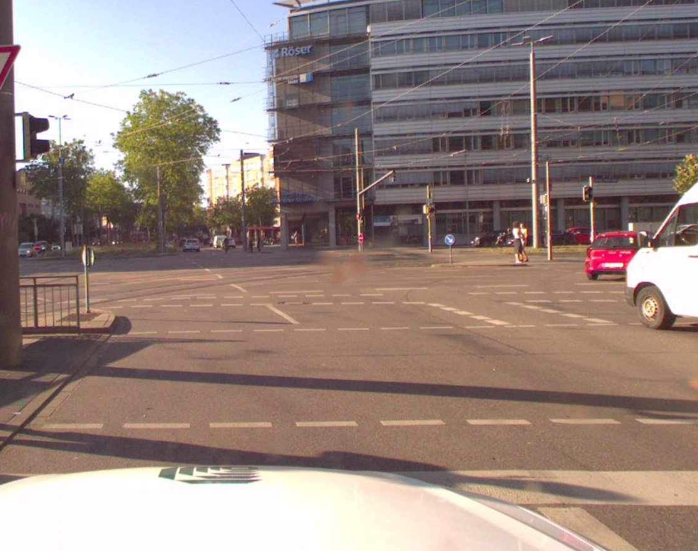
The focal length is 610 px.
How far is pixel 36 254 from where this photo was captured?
55.8 meters

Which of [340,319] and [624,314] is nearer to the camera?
[340,319]

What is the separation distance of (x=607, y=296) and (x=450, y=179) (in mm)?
47251

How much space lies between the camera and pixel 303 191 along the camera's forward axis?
6261 cm

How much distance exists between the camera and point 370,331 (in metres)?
10.3

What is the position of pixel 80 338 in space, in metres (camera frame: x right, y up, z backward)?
(-4.14, -0.99, -8.82)

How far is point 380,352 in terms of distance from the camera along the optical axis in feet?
27.6

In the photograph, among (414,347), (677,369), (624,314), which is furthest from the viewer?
(624,314)

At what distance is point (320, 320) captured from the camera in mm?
11473

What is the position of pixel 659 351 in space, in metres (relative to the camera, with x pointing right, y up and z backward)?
(3.78, -0.93, -9.09)

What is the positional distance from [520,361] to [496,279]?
13.0 m

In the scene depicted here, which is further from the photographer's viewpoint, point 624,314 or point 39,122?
point 624,314

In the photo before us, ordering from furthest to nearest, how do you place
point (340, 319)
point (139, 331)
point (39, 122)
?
point (340, 319)
point (139, 331)
point (39, 122)

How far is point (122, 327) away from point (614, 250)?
15.0 m

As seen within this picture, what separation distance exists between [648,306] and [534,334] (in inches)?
85.4

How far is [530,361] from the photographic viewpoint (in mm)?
8126

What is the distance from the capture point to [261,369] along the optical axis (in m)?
7.19

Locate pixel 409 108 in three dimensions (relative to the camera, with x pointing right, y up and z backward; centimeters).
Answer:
(534, 1608, -6170)

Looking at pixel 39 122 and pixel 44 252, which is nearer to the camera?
pixel 39 122

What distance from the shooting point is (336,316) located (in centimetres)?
1208

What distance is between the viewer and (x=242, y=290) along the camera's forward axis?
17.5m

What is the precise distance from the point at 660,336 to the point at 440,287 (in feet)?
27.2

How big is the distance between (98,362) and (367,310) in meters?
6.63
